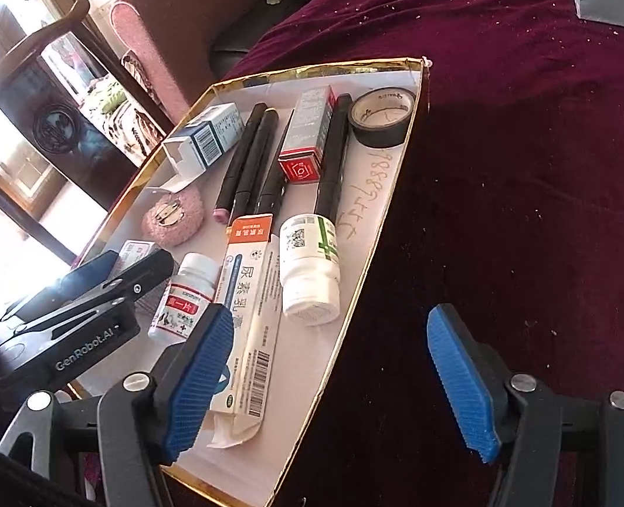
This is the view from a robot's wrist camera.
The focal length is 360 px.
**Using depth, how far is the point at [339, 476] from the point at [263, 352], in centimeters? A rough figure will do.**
It's about 8cm.

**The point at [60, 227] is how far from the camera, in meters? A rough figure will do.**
Its depth is about 2.02m.

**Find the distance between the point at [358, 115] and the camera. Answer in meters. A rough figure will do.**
Approximately 0.27m.

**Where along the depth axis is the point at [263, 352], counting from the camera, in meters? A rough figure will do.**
The depth is 0.20m.

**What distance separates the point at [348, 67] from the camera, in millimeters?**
Roughly 279mm from the viewpoint.

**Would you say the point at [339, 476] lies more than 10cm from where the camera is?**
Yes

